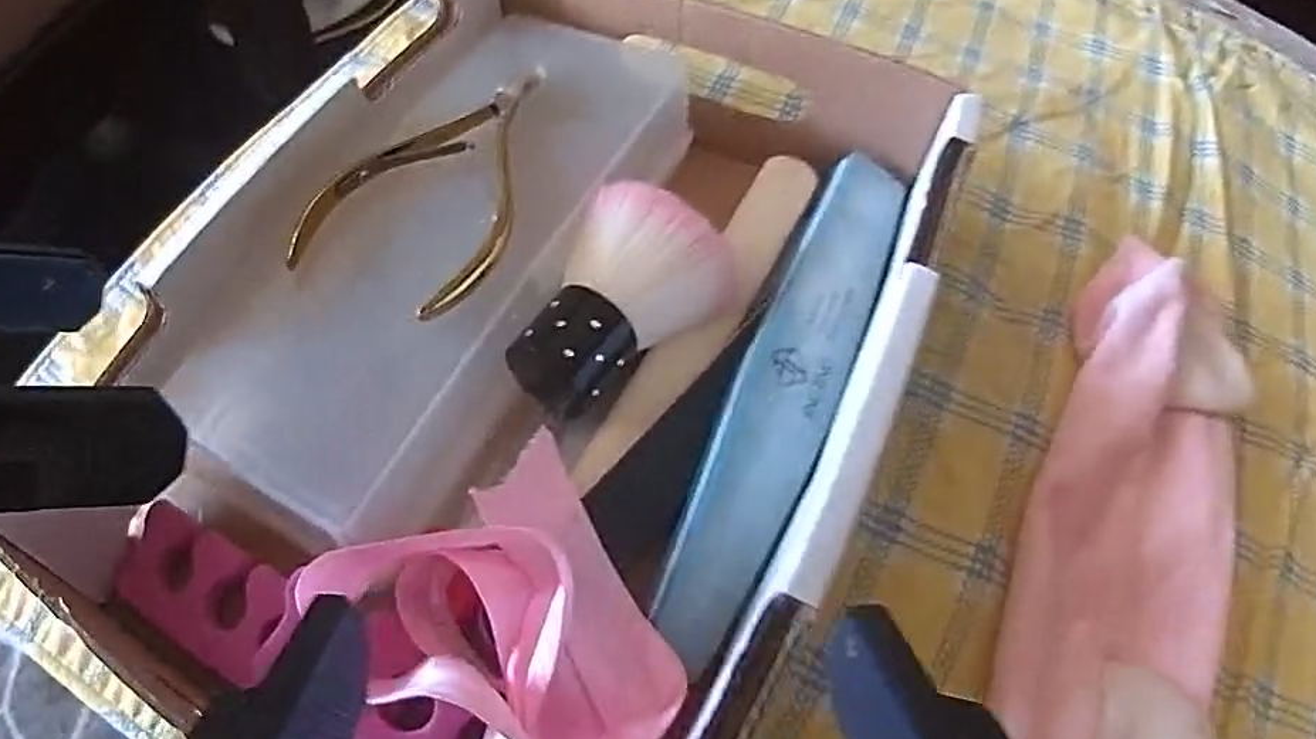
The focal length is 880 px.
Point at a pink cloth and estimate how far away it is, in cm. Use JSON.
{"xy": [1112, 633], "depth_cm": 19.3}
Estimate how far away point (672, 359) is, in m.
0.24
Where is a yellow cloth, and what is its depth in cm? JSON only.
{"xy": [1301, 197], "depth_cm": 29.6}
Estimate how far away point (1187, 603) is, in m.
0.19
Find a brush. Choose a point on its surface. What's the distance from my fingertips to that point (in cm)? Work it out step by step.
Where the fingertips would meet: pixel (605, 622), depth ≈ 12.9 cm
Brush: pixel (655, 268), depth ≈ 22.8 cm
Ahead = object depth - fingertip depth = 22.8 - 12.9 = 9.9 cm
Right of the fingertips ≈ 1.4 cm
Down from the fingertips ≈ -6.6 cm
Straight-line distance = √(ahead² + right² + down²) = √(9.9² + 1.4² + (-6.6)²) = 12.0 cm
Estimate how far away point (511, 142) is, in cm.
24.7
